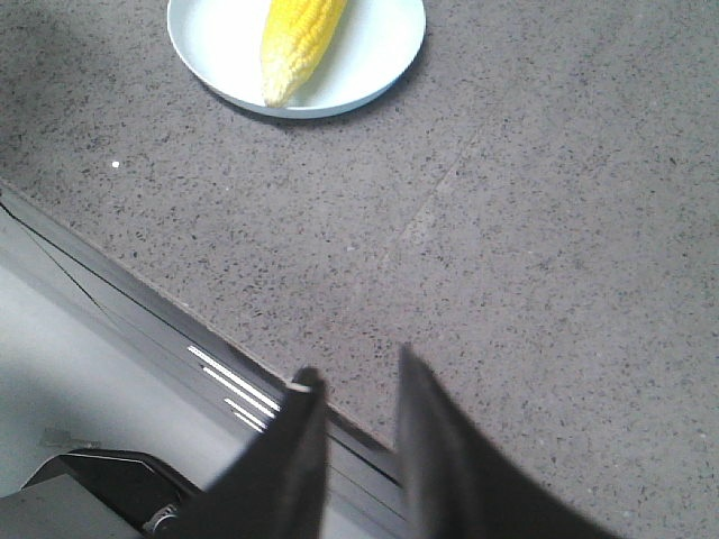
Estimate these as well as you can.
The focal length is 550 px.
What's the distance to the surface at x=249, y=468 from the camera position? Answer in a sentence.
=> The camera is separated from the surface at x=249, y=468 by 3.0 inches.
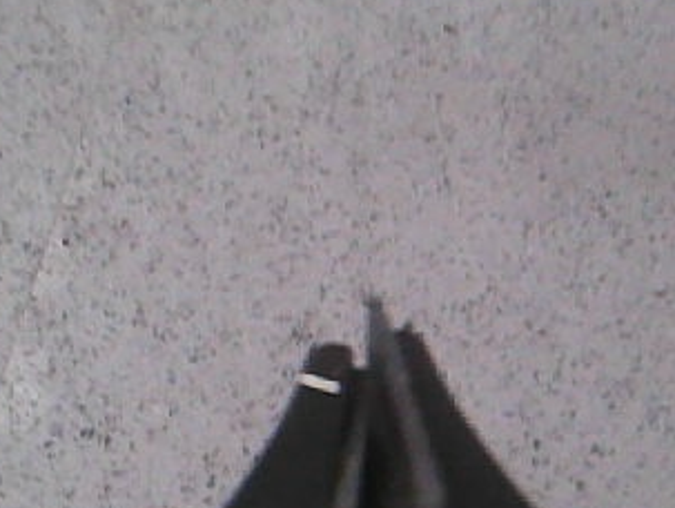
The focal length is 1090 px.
What's the distance to the surface at x=30, y=319 from the camera position? Answer in a sentence.
=> The camera is separated from the surface at x=30, y=319 by 13.1 inches.
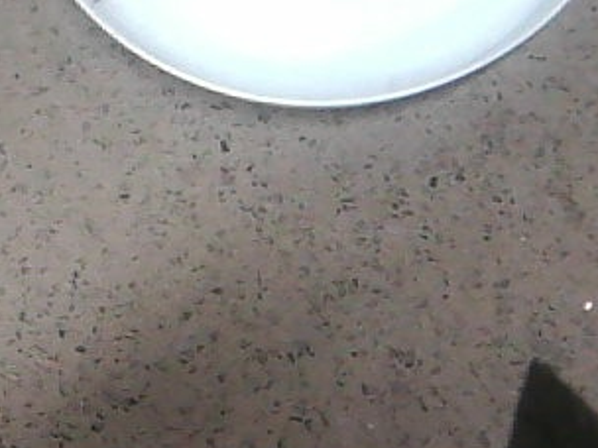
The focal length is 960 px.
What's the distance to the surface at x=280, y=344 from the camera position? Answer in a sentence.
=> The camera is separated from the surface at x=280, y=344 by 10.6 inches.
